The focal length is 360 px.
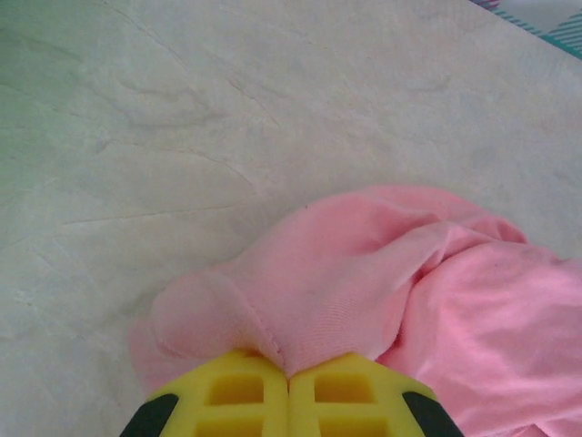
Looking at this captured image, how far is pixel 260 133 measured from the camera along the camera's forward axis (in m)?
0.266

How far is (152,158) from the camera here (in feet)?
0.763

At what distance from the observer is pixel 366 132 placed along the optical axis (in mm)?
302

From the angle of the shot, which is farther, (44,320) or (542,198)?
(542,198)

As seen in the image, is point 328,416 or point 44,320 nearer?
point 328,416

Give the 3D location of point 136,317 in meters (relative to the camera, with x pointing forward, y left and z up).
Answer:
(0.207, 0.087, -0.057)

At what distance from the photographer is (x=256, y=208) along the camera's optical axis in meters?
0.251

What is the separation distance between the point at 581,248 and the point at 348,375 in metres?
0.422

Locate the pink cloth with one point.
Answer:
(365, 273)

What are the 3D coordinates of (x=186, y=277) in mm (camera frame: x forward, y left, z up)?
(222, 61, -36)

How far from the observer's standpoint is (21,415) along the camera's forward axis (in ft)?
0.586

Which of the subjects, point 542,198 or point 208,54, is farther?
point 542,198

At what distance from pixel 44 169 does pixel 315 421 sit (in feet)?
0.722

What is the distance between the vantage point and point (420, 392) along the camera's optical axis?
2.47 inches

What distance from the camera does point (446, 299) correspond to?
233 mm

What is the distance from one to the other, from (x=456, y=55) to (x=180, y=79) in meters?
0.289

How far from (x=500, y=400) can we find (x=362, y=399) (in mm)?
212

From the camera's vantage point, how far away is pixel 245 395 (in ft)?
0.238
